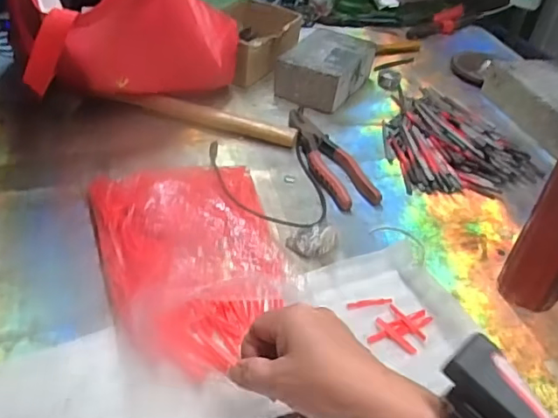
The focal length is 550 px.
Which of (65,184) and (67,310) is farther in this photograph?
(65,184)

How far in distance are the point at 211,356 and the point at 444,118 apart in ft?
1.593

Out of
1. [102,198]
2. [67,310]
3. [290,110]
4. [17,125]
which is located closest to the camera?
[67,310]

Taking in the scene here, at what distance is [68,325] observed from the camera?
48.0cm

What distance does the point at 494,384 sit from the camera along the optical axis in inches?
11.03

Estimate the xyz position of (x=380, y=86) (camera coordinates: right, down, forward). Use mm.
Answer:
(161, -196, 877)

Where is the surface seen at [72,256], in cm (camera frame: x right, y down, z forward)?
(-20.3, 4.7, 54.0)

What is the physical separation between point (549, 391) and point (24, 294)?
471 millimetres

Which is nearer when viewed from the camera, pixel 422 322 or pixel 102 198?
pixel 422 322

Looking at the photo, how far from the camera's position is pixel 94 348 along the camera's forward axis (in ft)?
1.524

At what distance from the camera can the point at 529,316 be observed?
533mm

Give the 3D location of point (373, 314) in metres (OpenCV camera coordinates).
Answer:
(0.088, 0.098, 0.512)

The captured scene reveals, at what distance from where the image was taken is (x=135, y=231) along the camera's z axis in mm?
535

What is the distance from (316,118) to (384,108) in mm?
101

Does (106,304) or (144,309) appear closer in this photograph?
(144,309)

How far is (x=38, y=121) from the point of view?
707 mm

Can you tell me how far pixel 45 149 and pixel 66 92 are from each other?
110mm

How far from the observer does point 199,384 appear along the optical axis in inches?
17.32

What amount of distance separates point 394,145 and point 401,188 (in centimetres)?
8.5

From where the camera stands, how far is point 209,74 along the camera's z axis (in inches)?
28.48

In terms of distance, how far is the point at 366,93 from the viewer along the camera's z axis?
860mm

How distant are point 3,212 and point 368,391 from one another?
44.2 cm

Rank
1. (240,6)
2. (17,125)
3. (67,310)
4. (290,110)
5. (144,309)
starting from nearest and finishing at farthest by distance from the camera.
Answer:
(144,309)
(67,310)
(17,125)
(290,110)
(240,6)
